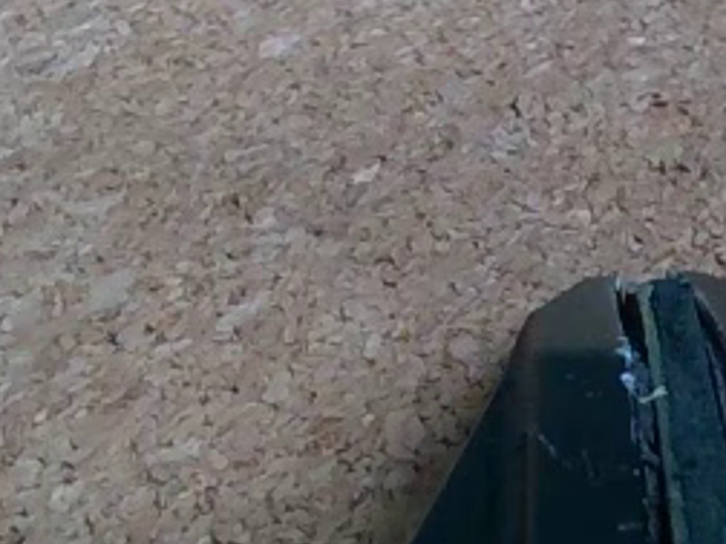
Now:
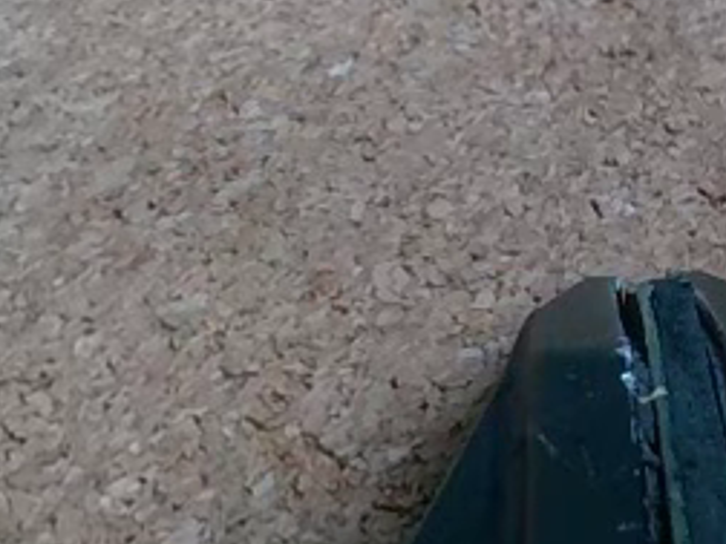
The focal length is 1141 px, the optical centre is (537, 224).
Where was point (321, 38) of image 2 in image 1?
[346, 138]
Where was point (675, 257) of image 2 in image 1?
hidden
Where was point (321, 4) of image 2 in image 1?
[349, 97]
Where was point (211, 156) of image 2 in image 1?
[218, 273]
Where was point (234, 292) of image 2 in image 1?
[231, 438]
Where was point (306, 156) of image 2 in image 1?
[321, 278]
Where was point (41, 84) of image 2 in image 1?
[43, 180]
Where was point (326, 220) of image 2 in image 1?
[338, 355]
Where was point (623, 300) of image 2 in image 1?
on the gripper
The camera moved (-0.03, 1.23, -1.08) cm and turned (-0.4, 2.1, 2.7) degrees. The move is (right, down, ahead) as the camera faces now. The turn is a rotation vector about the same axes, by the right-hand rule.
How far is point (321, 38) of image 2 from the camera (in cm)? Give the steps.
In image 1: (346, 138)
Lens distortion: small
Corrected for the turn = (346, 138) rotated by (0.4, -2.1, -2.7) degrees = (299, 140)
Disparity in y = 140 - 38 = 102 px
Pixels from centre = 140 - 224 = -84 px
Depth = (focal length * move down - pixels from centre * move ahead) / disparity = (1141 * 1.23 - (-84) * (-1.08)) / 102 = (1403.43 - 90.72) / 102 = 1312.71 / 102 = 12.9 cm
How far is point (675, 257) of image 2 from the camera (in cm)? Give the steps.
In image 1: hidden, so can't triangulate
Depth: about 11.1 cm
